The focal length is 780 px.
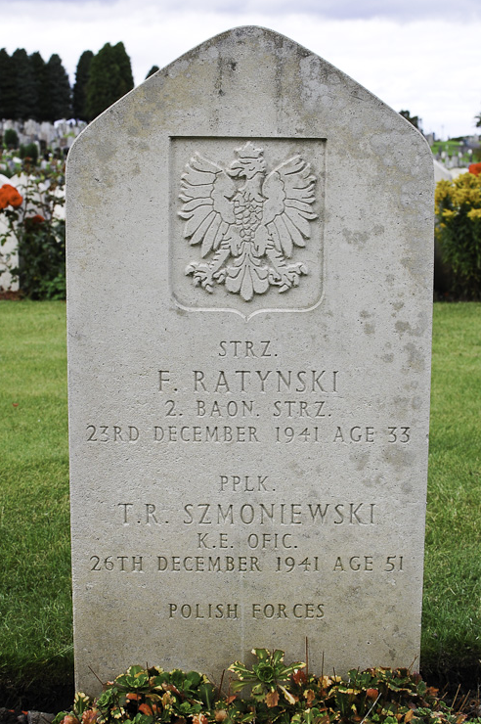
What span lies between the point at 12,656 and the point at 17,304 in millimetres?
8556

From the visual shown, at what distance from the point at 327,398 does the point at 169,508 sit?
0.69m

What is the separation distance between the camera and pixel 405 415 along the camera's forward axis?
2.77 meters

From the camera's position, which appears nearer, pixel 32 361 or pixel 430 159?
pixel 430 159

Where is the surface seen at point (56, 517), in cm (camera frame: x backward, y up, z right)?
(-435, -86, -103)

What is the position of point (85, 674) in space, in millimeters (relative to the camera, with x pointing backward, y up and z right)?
(-2878, -1152, -571)

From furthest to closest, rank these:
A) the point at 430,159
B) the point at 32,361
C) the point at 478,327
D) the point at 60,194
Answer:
the point at 60,194, the point at 478,327, the point at 32,361, the point at 430,159

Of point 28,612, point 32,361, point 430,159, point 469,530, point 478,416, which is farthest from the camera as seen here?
point 32,361

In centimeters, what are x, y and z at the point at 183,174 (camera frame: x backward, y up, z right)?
(-265, 64, -19)

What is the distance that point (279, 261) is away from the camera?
8.88 ft

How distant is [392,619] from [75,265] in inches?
67.6

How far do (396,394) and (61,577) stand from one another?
1891 millimetres

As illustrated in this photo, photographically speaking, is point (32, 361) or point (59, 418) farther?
point (32, 361)

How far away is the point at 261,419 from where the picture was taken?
2.76 metres

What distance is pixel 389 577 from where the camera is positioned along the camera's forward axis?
286 cm

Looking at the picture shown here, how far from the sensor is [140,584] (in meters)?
2.85

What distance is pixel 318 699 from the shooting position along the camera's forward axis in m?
2.74

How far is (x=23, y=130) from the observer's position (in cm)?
3651

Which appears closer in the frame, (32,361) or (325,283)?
(325,283)

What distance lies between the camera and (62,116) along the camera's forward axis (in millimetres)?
52310

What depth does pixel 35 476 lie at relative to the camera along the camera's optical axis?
16.0 ft

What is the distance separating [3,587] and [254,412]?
5.41ft

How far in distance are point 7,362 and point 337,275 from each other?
5.60 meters
